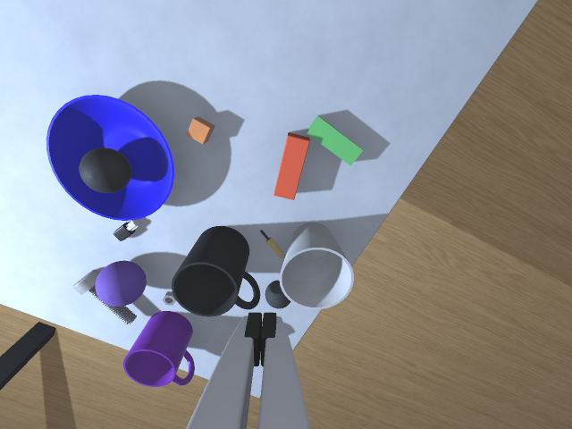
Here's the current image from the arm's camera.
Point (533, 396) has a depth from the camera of 73 in.
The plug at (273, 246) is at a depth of 17 in.
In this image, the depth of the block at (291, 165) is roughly 15 in.
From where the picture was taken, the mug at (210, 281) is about 17 in away.
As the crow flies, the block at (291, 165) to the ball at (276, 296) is 8 in.
